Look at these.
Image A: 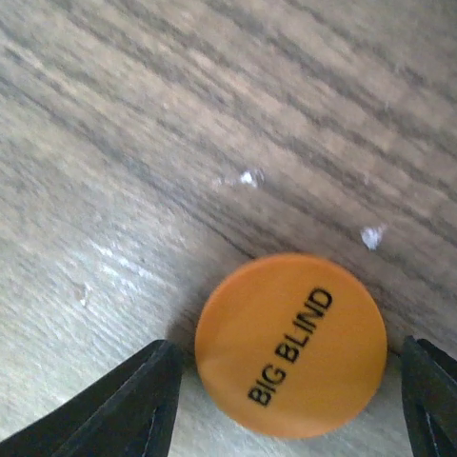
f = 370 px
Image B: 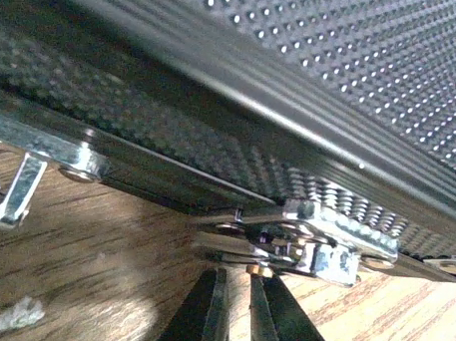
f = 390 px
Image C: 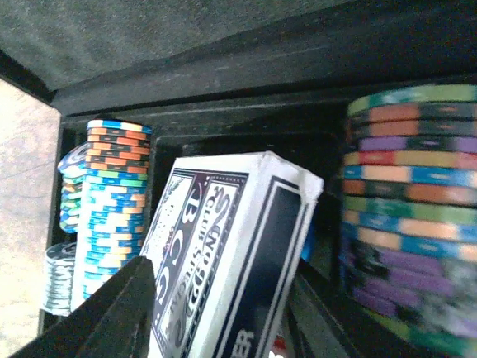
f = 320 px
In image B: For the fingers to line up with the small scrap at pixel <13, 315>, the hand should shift 4cm left.
